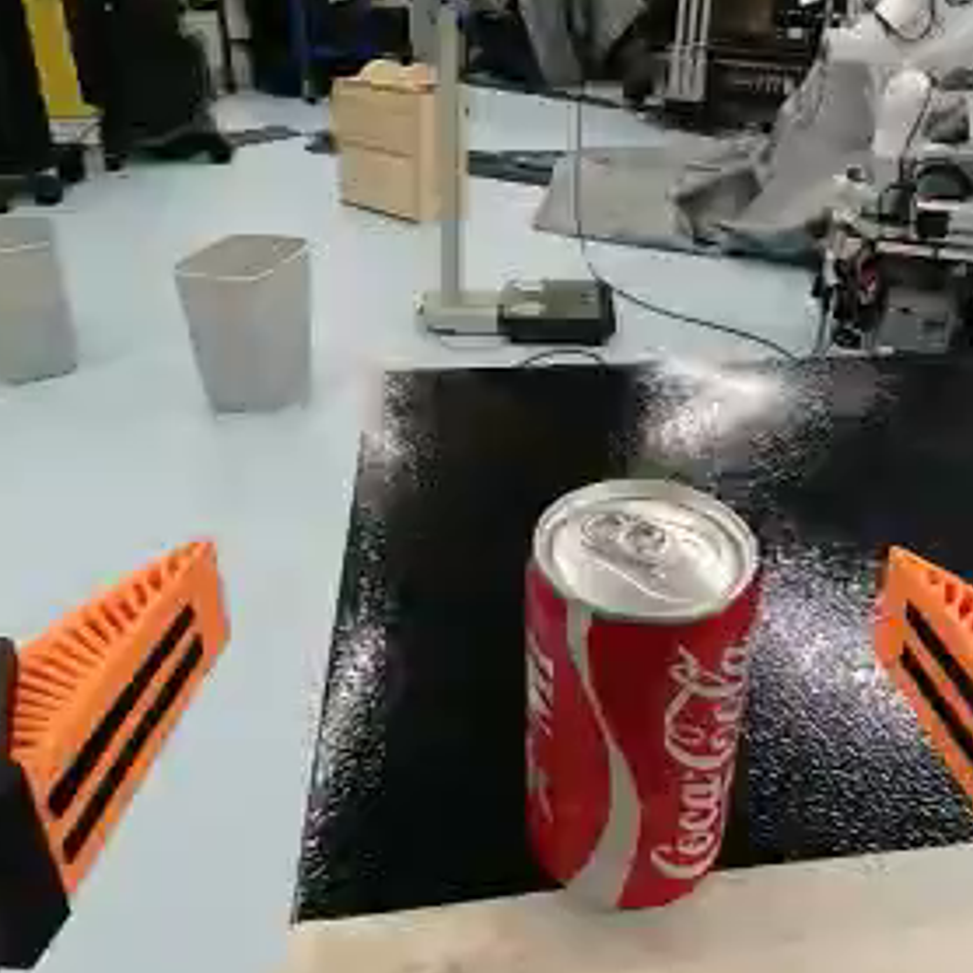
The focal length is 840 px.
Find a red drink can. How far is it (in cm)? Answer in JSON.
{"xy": [638, 719], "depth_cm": 19.9}
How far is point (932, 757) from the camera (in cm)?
28.4
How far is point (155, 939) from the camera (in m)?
0.978
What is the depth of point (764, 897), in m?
0.240
